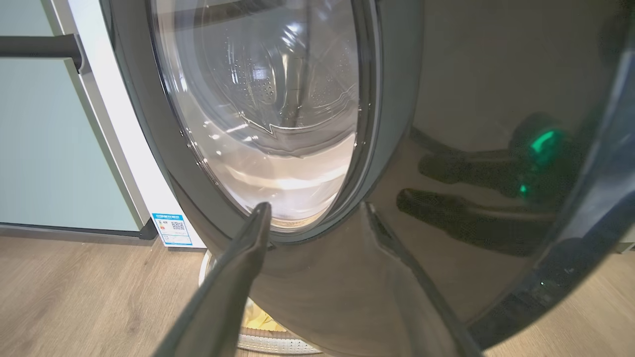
From the viewpoint of this photo, point (100, 180) is 0.47 metres away.
From the viewpoint of this photo, point (90, 202) is 0.50 metres away.
From the viewpoint of this photo, point (119, 284) is 0.55 metres away.
From the viewpoint of this photo, point (56, 89) is 0.36 metres away.
From the viewpoint of this photo, point (56, 110) is 0.38 metres away.
